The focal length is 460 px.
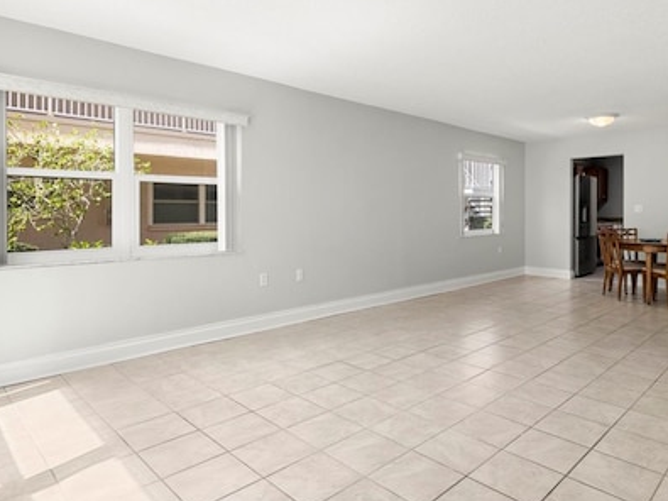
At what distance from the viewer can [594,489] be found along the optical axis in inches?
74.5

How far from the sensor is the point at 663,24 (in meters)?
2.85

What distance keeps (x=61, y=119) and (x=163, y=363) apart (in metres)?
2.01

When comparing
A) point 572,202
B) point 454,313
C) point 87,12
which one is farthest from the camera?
point 572,202

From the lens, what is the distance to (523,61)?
373 centimetres

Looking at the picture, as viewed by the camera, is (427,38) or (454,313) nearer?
(427,38)

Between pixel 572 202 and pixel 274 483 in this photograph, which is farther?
pixel 572 202

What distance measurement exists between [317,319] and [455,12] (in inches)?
132

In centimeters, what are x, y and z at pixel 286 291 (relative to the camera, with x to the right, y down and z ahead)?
(-46, 41, 490)

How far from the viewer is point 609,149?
6.98m

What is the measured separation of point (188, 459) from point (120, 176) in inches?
96.3

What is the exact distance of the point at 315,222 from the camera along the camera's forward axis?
5.08 meters

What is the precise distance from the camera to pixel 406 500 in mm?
1925

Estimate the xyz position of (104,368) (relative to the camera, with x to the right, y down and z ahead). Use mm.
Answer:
(-1695, 865, 3741)

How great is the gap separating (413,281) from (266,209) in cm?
247

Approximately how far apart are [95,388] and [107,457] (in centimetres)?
103

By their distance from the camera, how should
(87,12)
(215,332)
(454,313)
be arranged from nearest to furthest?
(87,12), (215,332), (454,313)

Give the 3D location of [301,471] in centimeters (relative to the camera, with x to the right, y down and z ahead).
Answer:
(-13, 100, 219)

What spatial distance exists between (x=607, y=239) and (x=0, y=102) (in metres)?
6.90

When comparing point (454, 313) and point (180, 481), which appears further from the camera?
point (454, 313)

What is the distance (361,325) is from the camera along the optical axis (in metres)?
4.79

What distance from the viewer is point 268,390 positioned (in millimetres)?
3175

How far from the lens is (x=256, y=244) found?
183 inches
